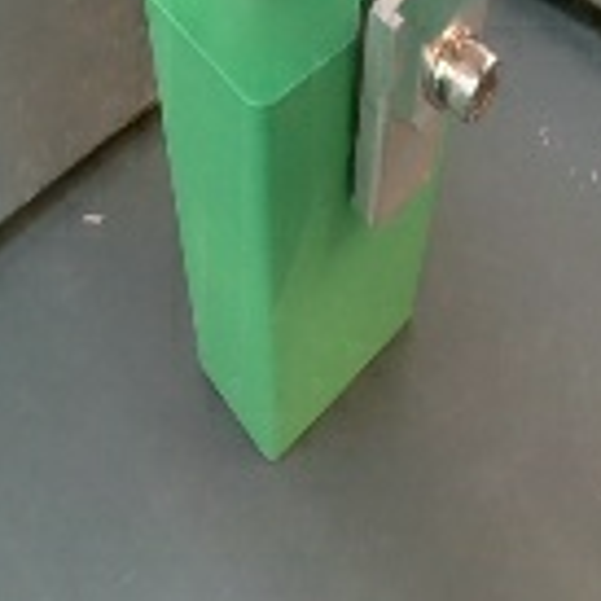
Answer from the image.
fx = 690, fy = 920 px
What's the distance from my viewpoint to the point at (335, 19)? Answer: About 13.3cm
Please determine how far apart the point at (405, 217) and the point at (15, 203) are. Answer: About 13.1cm
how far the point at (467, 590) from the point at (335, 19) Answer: About 10.9cm
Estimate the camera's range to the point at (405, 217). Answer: About 18.5cm
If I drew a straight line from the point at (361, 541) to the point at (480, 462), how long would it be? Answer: About 3.7cm
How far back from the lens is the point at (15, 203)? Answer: About 22.8cm
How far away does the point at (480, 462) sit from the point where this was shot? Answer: About 18.9cm
